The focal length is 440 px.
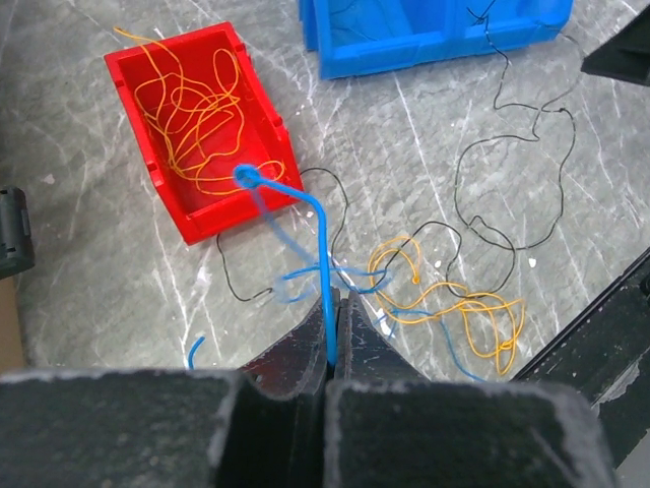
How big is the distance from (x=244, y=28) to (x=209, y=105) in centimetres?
12.0

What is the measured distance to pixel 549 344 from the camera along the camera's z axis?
17.33 inches

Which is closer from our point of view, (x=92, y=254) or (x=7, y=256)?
(x=7, y=256)

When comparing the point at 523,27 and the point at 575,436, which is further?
the point at 523,27

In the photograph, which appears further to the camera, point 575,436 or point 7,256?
point 7,256

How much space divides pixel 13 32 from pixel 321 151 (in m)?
0.360

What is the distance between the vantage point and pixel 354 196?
46.8cm

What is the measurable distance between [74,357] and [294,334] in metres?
0.378

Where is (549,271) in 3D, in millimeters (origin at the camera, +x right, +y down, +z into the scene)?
(244, 30, 454)

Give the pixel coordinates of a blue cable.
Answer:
[324, 264]

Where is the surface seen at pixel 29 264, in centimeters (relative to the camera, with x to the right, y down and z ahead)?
(-18.4, 1.3, 28.8)

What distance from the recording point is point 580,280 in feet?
1.488

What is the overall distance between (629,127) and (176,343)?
1.909 ft

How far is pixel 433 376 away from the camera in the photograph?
41.5 centimetres

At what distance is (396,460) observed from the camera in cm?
3.0

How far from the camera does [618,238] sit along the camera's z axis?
0.472 m

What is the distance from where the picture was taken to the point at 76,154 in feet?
1.523

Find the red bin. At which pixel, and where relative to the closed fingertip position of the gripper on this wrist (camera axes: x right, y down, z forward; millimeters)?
(139, 122), offset (-165, -123, 241)

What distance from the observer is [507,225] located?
0.468 meters
